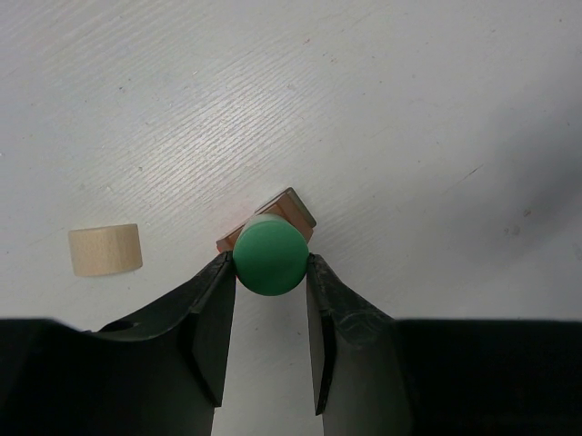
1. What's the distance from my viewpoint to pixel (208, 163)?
0.243 m
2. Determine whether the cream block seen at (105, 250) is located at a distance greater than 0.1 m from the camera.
yes
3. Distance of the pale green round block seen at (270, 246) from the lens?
0.136 m
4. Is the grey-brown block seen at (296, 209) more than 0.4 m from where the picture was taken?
no
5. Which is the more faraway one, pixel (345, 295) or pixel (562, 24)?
pixel (562, 24)
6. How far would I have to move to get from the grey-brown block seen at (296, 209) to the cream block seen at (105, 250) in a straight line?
0.122 m
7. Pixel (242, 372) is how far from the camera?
0.256 m
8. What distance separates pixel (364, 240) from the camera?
0.255 m
